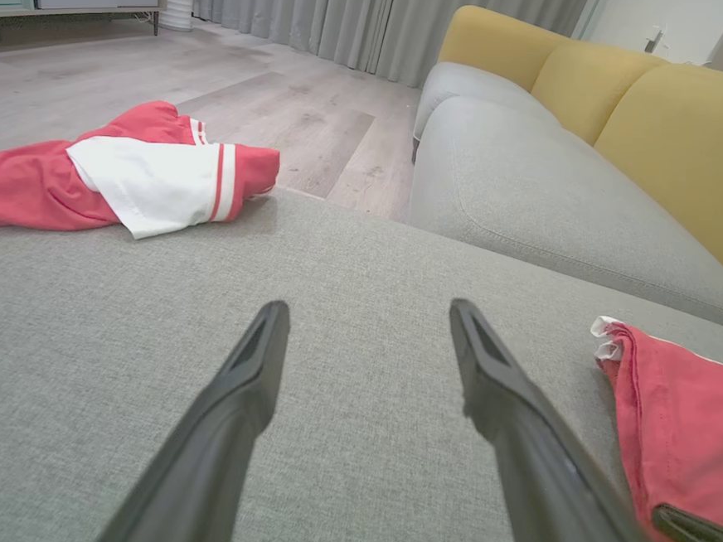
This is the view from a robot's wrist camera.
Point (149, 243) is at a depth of three hundred two millimetres.
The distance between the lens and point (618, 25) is two thousand three hundred thirty-two millimetres.
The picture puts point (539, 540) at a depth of fifty-nine millimetres.
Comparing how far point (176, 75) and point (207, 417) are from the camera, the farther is point (176, 75).
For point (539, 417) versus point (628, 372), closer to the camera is point (539, 417).
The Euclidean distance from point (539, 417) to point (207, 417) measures fifty-eight millimetres.
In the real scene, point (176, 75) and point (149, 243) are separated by two thousand fourteen millimetres, point to point.
